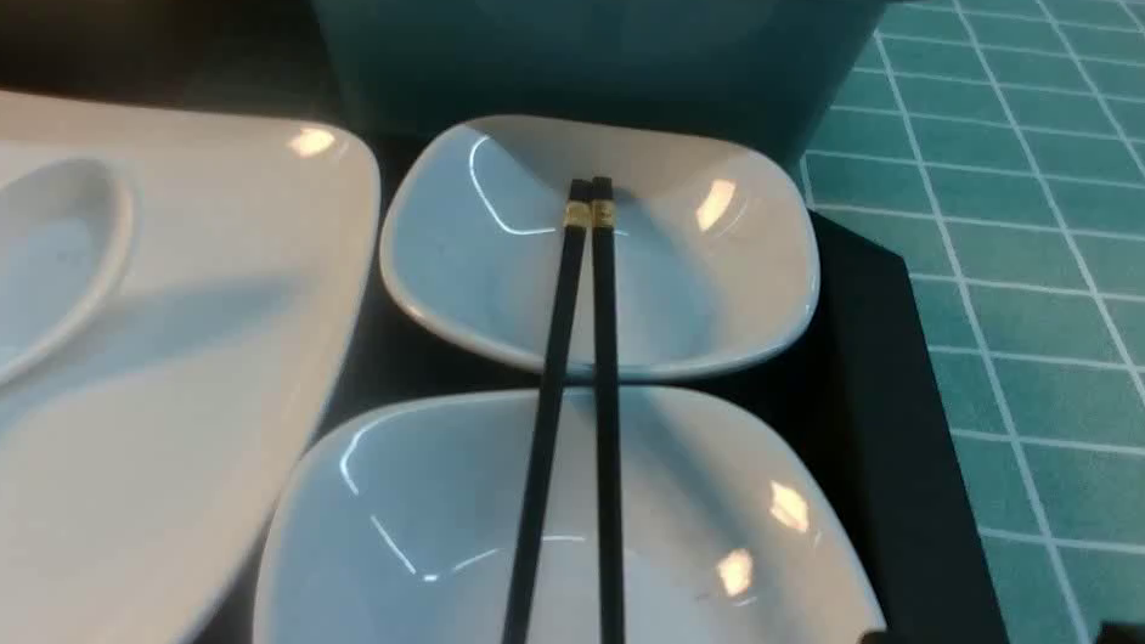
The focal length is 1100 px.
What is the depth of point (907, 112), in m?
0.479
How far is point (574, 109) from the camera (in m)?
0.385
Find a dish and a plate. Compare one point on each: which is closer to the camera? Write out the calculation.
Dish: pixel (718, 252), depth ≈ 35.6 cm
Plate: pixel (751, 606), depth ≈ 26.2 cm
Comparison: 26.2 < 35.6
Answer: plate
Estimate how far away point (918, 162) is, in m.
0.447
